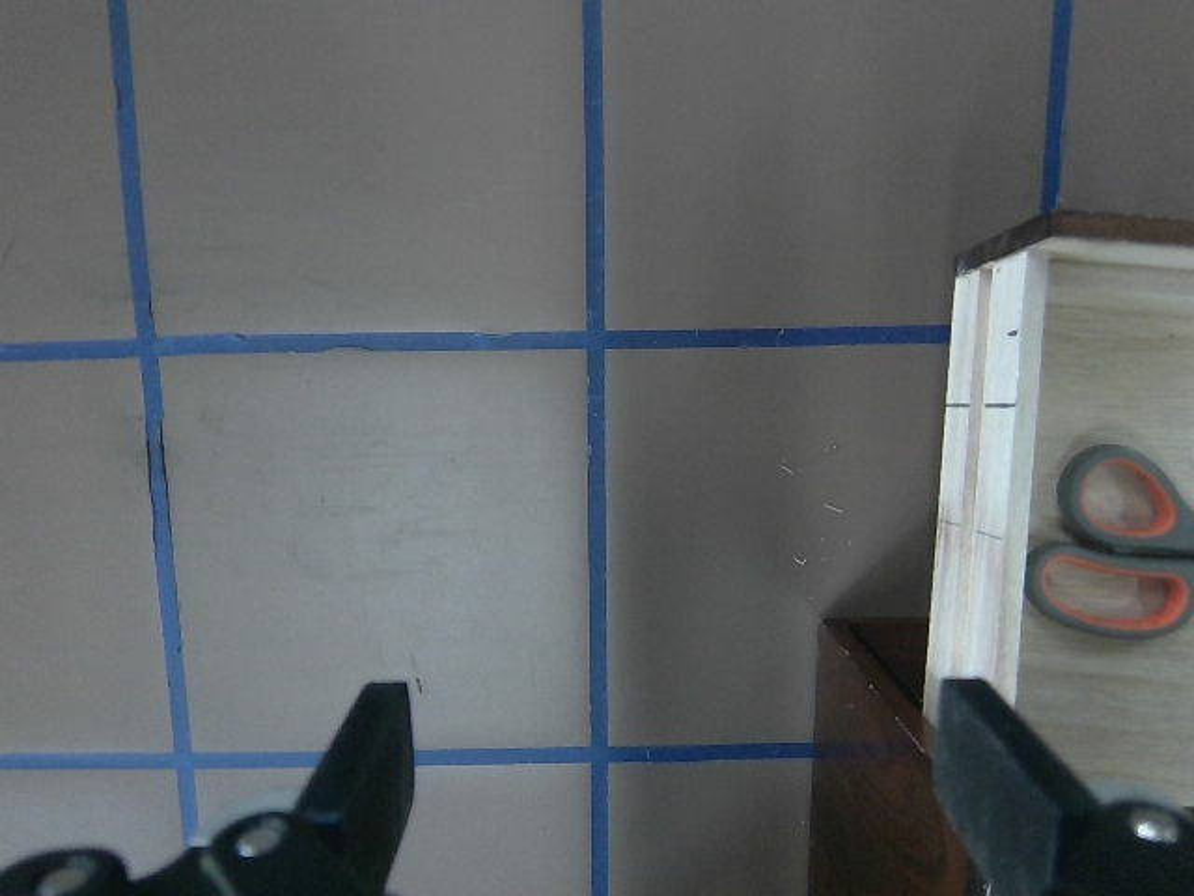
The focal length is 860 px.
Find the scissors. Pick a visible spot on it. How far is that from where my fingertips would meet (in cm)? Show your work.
Where the fingertips would meet: at (668, 760), depth ≈ 16.0 cm
Scissors: at (1122, 587), depth ≈ 40.2 cm
Ahead = object depth - fingertip depth = 40.2 - 16.0 = 24.2 cm
Right of the fingertips ≈ 22.9 cm
Down from the fingertips ≈ 0.7 cm
Straight-line distance = sqrt(ahead^2 + right^2 + down^2) = sqrt(24.2^2 + 22.9^2 + 0.7^2) = 33.3 cm
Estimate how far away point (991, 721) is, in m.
0.129
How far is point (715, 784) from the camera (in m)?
0.490
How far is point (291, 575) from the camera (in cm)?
47.8
